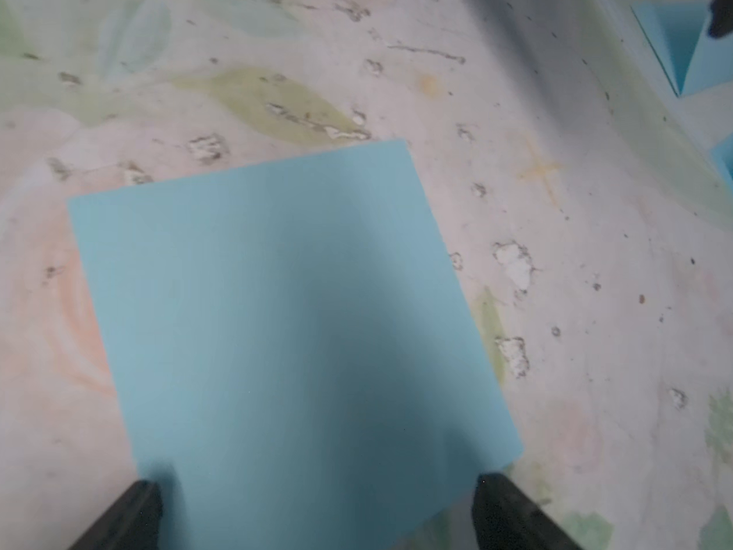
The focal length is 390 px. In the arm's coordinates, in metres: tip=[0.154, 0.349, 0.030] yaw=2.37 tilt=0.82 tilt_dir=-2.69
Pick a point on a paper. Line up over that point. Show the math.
Paper: pixel (316, 414)
Spot straight below the gripper: (288, 478)
Offset right in the image ≈ 0.008 m
Offset up in the image ≈ 0.016 m
Image right, in the arm's axes = (cos(yaw), sin(yaw)) = (cos(2.37), sin(2.37)) = (-0.717, 0.697)
Image up, in the arm's axes = (-sin(yaw), cos(yaw)) = (-0.697, -0.717)
Move = offset right * image right + offset up * image up = 0.008 * (-0.717, 0.697) + 0.016 * (-0.697, -0.717) = (-0.017, -0.006) m
Target = tip + move = (0.154, 0.349) + (-0.017, -0.006) = (0.137, 0.343) m
Distance to move = sqrt((-0.017)^2 + (-0.006)^2) = 0.018 m
Lined up before moving (within 0.02 m)? 0.018 < 0.02, so yes
